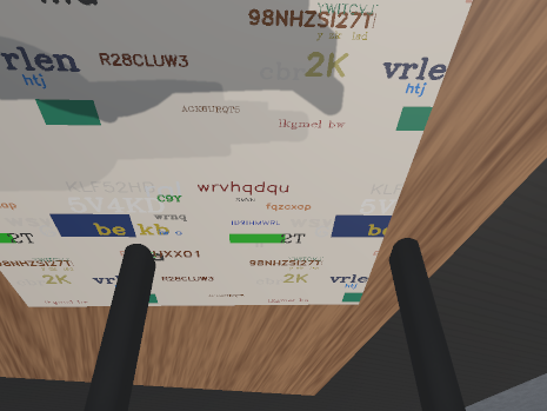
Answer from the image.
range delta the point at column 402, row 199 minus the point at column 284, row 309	-76 millimetres
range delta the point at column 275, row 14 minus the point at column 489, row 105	-29 millimetres
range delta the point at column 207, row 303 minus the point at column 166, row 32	131 millimetres
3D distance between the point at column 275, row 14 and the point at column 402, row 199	109 millimetres
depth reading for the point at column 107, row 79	155 millimetres
